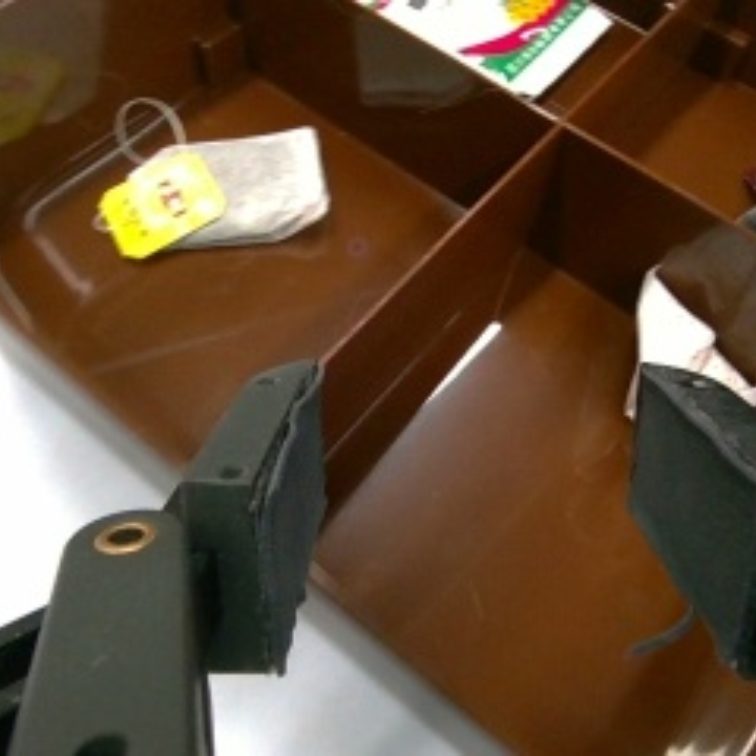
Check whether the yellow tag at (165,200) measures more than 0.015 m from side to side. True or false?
True.
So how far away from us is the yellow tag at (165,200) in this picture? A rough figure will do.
20 cm.
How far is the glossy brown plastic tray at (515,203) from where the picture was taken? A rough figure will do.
18 cm.
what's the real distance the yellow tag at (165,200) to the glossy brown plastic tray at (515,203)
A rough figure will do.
10 cm.
